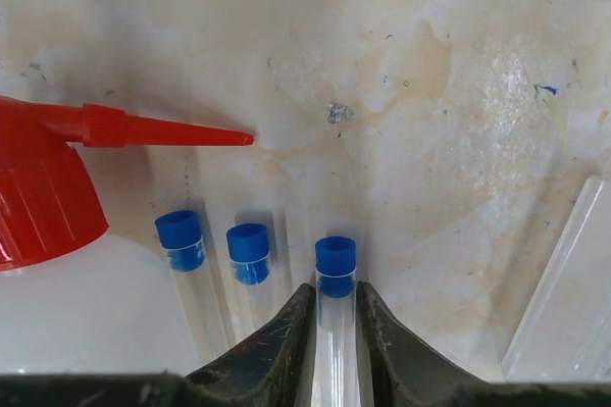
(1) How long is the cap at pixel x=177, y=223 physically?
Solution: Approx. 19 mm
(2) Give me the width of the cap at pixel x=177, y=223, please.
Solution: Approx. 12 mm
(3) Compare the depth of the white squeeze bottle at pixel x=60, y=305 and the cap at pixel x=177, y=223; which is closer to the camera?
Solution: The white squeeze bottle
